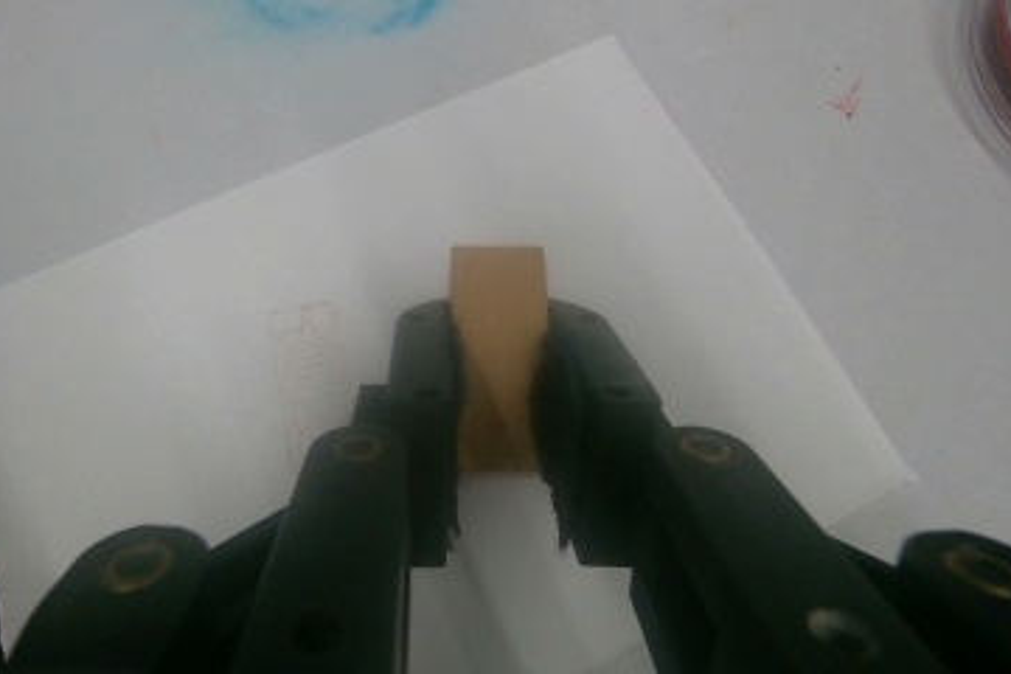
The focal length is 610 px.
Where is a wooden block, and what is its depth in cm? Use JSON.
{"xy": [498, 273], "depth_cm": 9.8}
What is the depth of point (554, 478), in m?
0.088
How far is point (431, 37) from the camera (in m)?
0.135
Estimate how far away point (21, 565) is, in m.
0.103
